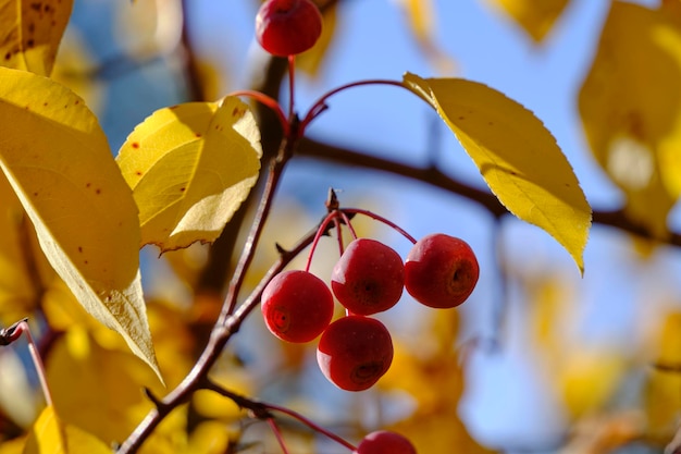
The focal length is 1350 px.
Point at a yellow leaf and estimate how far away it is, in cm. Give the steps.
Location: (512, 157)
Endpoints: (412, 74), (586, 240)
Apparent size = √((586 − 412)² + (240 − 74)²) = 240 px
True size ≈ 3.9 cm
Distance = focal length × true size / apparent size = 1350 × 3.9 / 240 = 21.9 cm
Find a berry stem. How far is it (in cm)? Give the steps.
Location: (381, 220)
Endpoints: (344, 208), (416, 240)
Apparent size = √((416 − 344)² + (240 − 208)²) = 79 px
True size ≈ 1.4 cm
Distance = focal length × true size / apparent size = 1350 × 1.4 / 79 = 23.9 cm
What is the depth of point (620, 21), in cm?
30.5
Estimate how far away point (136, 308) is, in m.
0.192
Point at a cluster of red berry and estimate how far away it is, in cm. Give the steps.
Location: (366, 297)
Endpoints: (281, 339), (472, 252)
Apparent size = √((472 − 281)² + (339 − 252)²) = 210 px
True size ≈ 3.5 cm
Distance = focal length × true size / apparent size = 1350 × 3.5 / 210 = 22.5 cm
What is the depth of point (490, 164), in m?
0.217
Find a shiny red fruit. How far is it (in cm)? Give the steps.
Location: (368, 277)
Endpoints: (353, 313), (382, 243)
Apparent size = √((382 − 353)² + (313 − 243)²) = 76 px
True size ≈ 1.3 cm
Distance = focal length × true size / apparent size = 1350 × 1.3 / 76 = 23.1 cm
